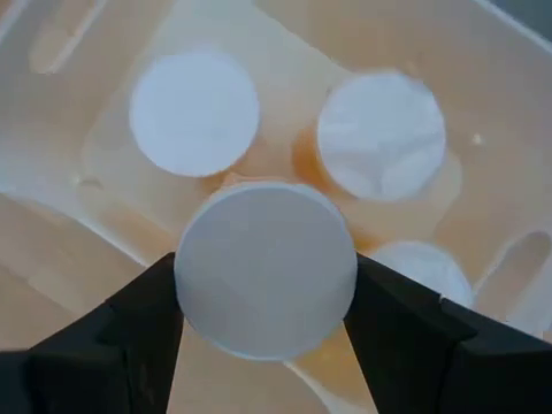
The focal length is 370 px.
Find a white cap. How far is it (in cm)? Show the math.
Pixel: (265, 270)
Opposite edges: (174, 270), (357, 270)
Span in pixels = 357 - 174 = 183 px
Real span ≈ 4.5 cm
Distance from the camera = focal length * real span / span in pixels = 370 * 4.5 / 183 = 9.1 cm
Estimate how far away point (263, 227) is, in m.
0.09
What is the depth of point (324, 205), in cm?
9.1
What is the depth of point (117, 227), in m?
0.20
